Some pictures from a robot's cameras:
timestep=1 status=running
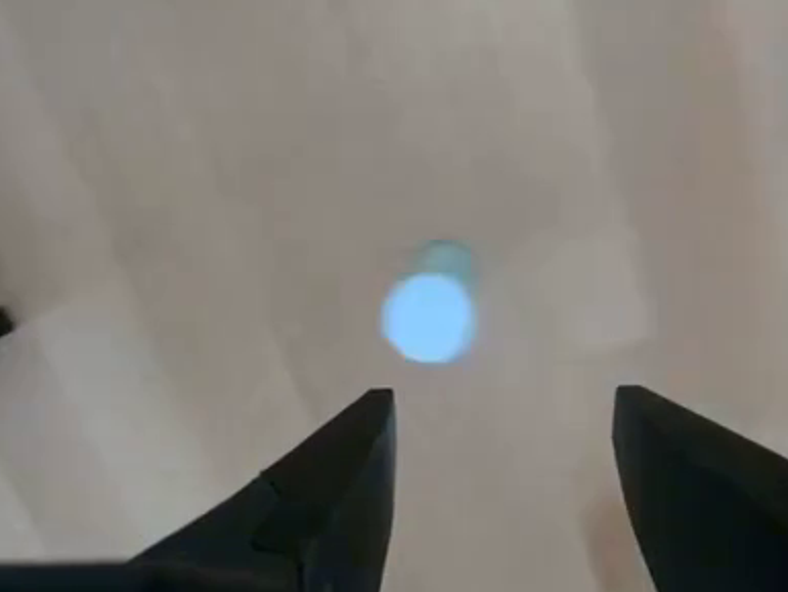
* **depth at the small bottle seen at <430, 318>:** 19cm.
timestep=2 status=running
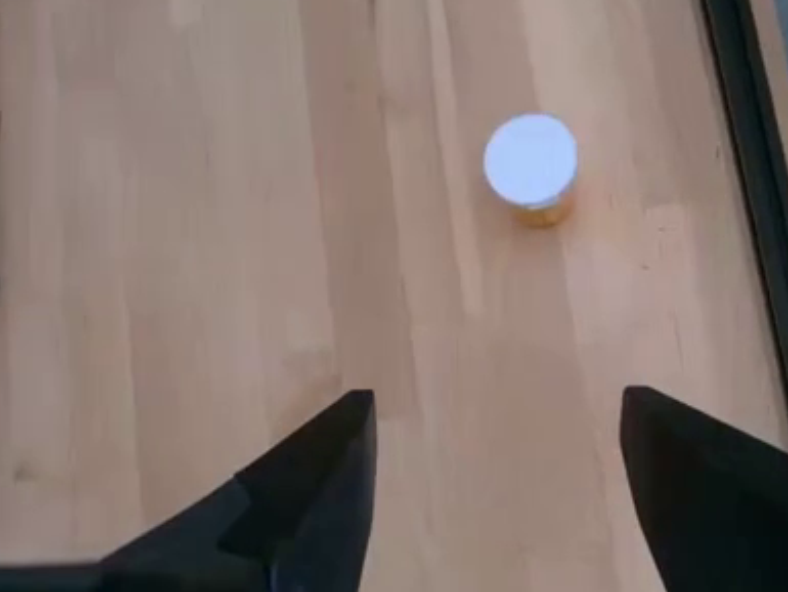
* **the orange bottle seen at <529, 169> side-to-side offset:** Right 3cm.
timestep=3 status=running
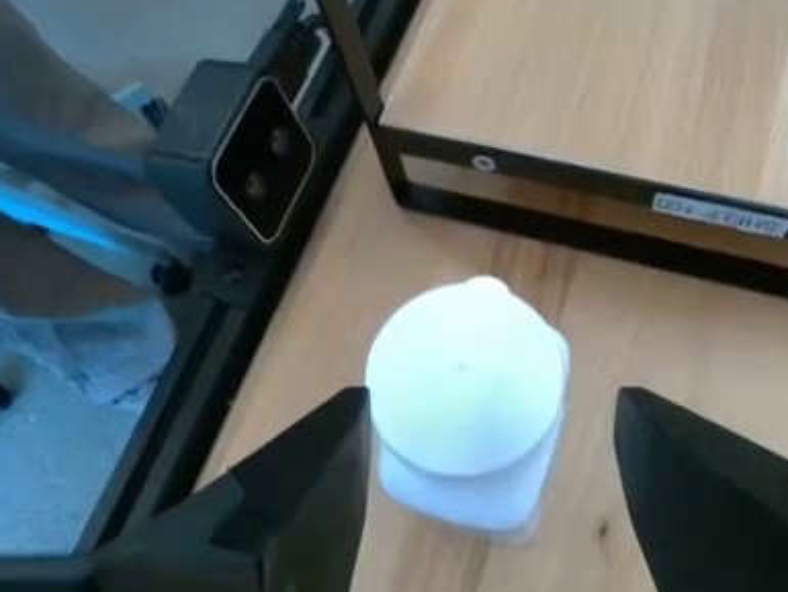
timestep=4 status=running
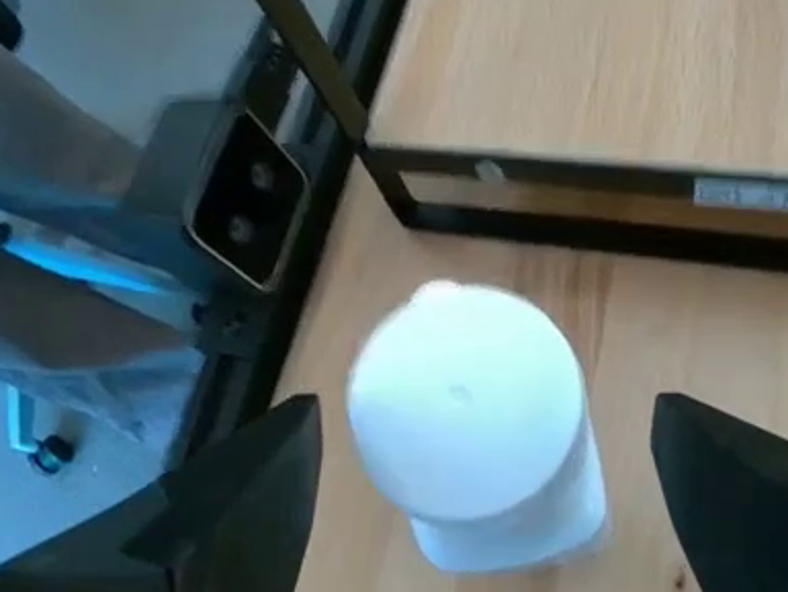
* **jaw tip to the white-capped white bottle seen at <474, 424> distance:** 1cm.
